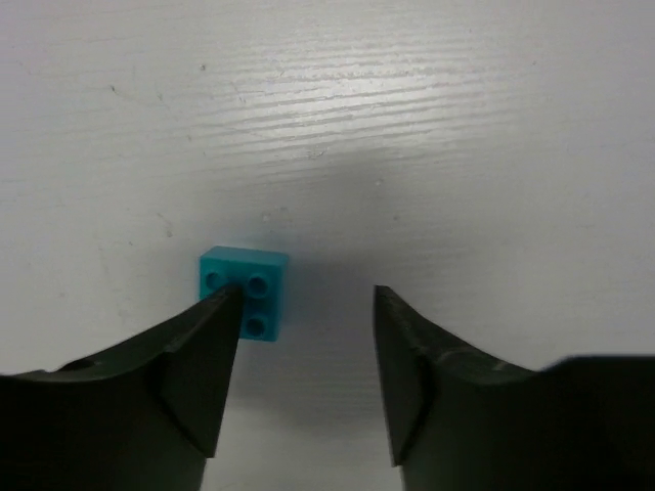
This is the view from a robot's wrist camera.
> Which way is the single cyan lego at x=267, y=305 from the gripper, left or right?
left
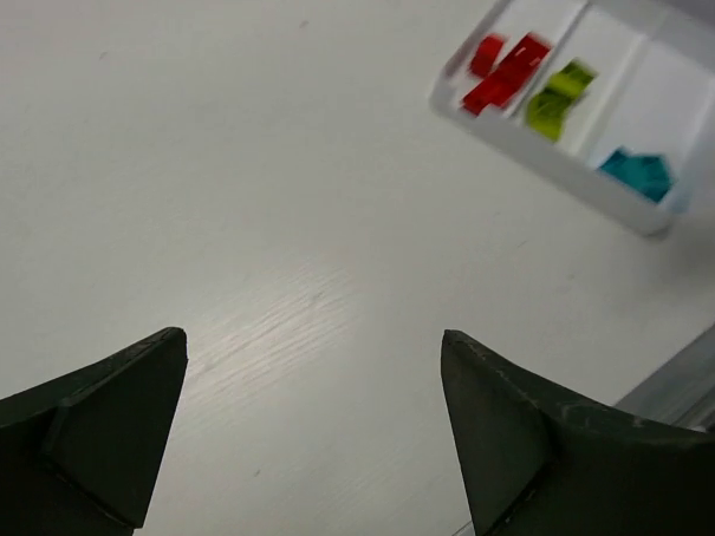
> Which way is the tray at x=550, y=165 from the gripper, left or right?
right
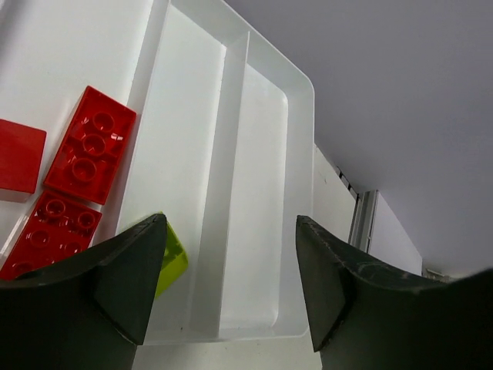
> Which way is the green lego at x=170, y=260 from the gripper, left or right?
left
